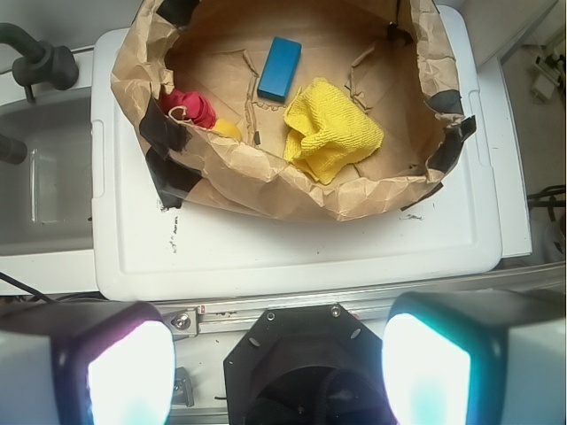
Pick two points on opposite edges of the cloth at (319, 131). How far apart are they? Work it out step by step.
Physical size ≈ 8.2 cm
Edge pixels: (290, 105), (354, 163)
Size in the image = √((354 − 290)² + (163 − 105)²) = 86 px
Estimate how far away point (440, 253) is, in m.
0.299
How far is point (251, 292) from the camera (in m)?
0.299
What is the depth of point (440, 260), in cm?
29.8
